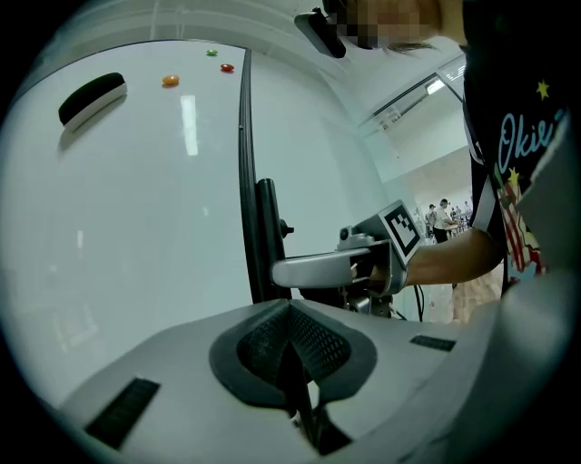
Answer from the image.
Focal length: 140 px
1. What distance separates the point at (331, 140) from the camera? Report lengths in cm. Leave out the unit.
93.0
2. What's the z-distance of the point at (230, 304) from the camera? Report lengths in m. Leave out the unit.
0.388
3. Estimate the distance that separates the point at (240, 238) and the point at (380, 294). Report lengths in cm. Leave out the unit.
42.6
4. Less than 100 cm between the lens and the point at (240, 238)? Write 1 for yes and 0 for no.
1
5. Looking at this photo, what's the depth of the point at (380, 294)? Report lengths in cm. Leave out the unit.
15.3
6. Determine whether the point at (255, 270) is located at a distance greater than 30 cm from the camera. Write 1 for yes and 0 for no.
0
